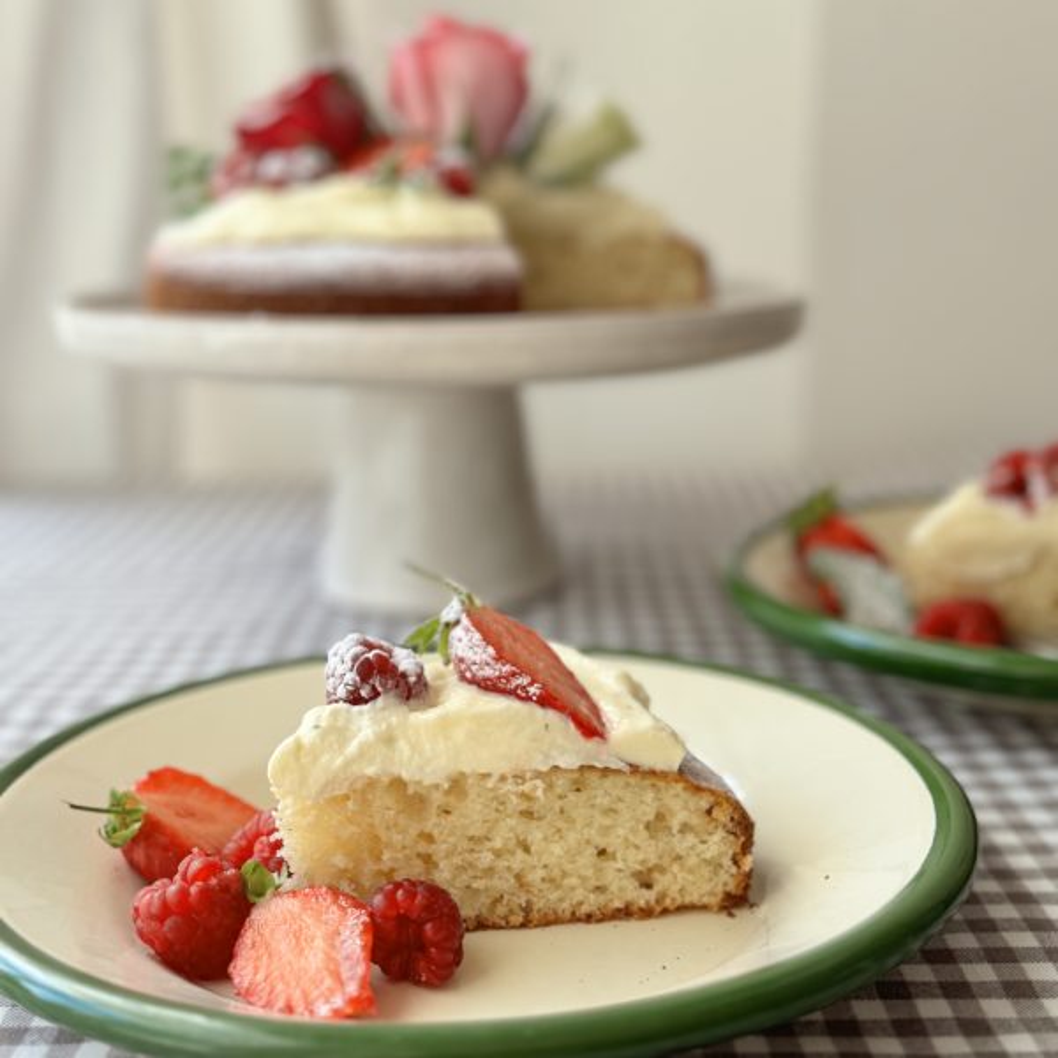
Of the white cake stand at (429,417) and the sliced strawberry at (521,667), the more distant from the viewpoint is the white cake stand.
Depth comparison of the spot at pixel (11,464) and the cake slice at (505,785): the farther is the spot at pixel (11,464).
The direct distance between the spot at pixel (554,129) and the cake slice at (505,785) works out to 0.449 meters.
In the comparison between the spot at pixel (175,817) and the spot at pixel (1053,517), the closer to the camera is the spot at pixel (175,817).
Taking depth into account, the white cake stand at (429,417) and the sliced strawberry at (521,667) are 0.319 meters apart.
